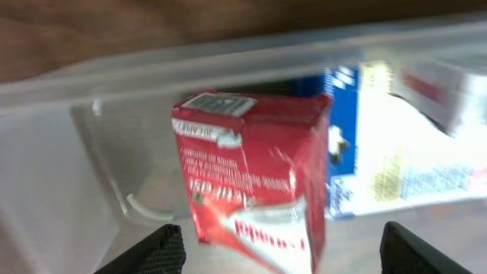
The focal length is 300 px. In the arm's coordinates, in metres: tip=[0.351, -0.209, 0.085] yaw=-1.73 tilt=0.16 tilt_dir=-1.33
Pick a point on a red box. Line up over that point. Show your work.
Red box: at (251, 137)
Where the gripper would land: (261, 184)
Gap right in the picture: about -0.003 m
Gap up in the picture: about 0.019 m
Picture right, in the arm's axes = (cos(yaw), sin(yaw)) = (cos(-1.73), sin(-1.73)) = (-0.159, -0.987)
Picture up, in the arm's axes = (-sin(yaw), cos(yaw)) = (0.987, -0.159)
Move = gap right * picture right + gap up * picture up = -0.003 * (-0.159, -0.987) + 0.019 * (0.987, -0.159) = (0.019, 0.000) m
Goal = tip + move = (0.351, -0.209) + (0.019, 0.000) = (0.370, -0.209) m
Length of the move = sqrt(0.019^2 + 0.000^2) = 0.019 m
Lined up to begin with (within 0.02 m)? 0.019 < 0.02, so yes
